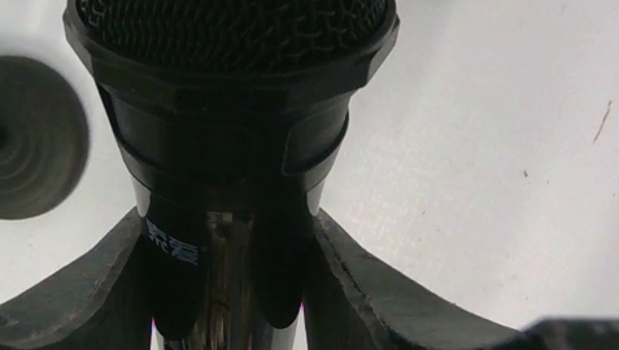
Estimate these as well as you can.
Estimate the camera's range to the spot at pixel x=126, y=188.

0.360 metres

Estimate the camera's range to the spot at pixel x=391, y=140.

0.356 metres

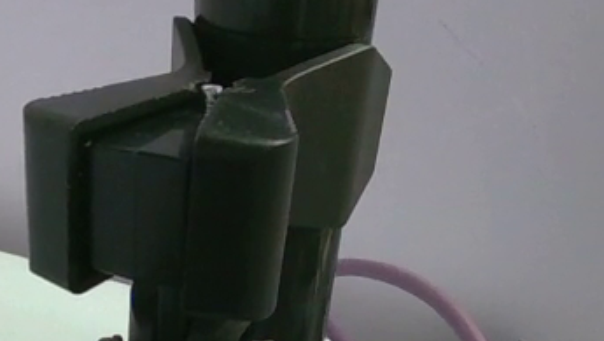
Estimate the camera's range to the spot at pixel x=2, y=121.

0.808 metres

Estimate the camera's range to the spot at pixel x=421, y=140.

0.728 metres

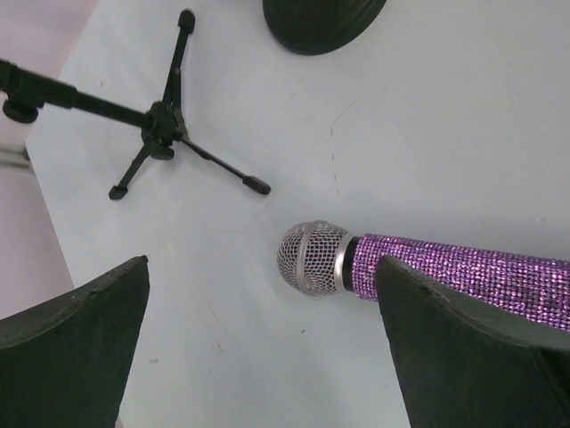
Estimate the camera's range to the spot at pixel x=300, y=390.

0.287 metres

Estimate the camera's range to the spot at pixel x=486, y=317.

0.085 metres

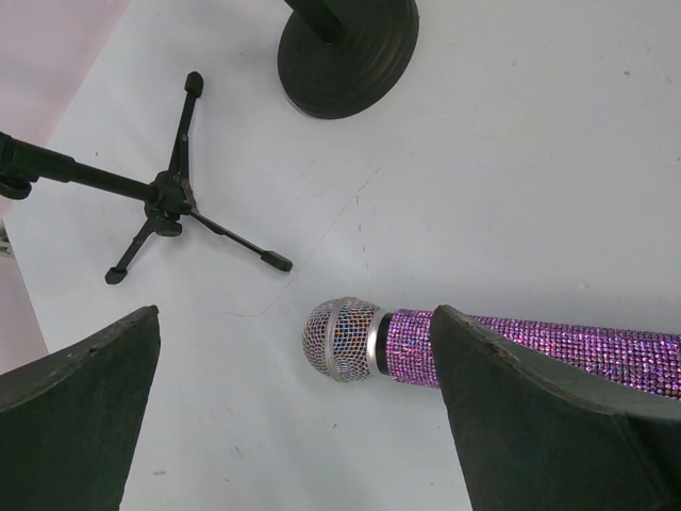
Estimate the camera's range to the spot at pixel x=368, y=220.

0.310 metres

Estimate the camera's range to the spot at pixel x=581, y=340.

0.213 metres

